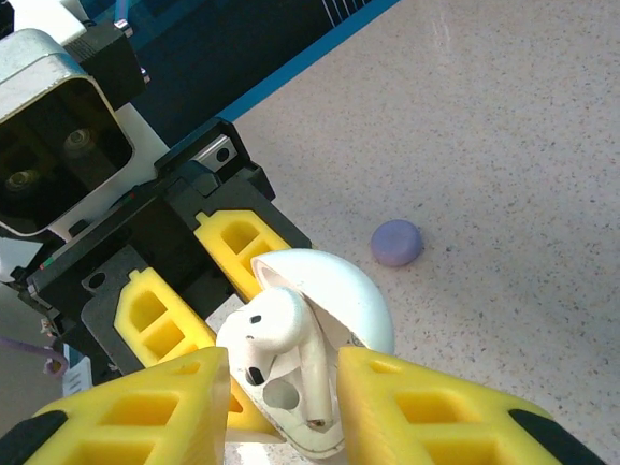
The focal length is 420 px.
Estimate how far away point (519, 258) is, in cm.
36.3
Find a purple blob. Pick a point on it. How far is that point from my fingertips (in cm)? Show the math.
Where the fingertips would meet: pixel (284, 367), depth ≈ 9.3 cm
Purple blob: pixel (398, 242), depth ≈ 40.6 cm
Ahead = object depth - fingertip depth = 40.6 - 9.3 = 31.3 cm
Right of the fingertips ≈ 11.5 cm
Down from the fingertips ≈ -0.5 cm
Straight-line distance = √(ahead² + right² + down²) = √(31.3² + 11.5² + (-0.5)²) = 33.3 cm
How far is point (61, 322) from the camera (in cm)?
15.9
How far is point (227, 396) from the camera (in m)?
0.090
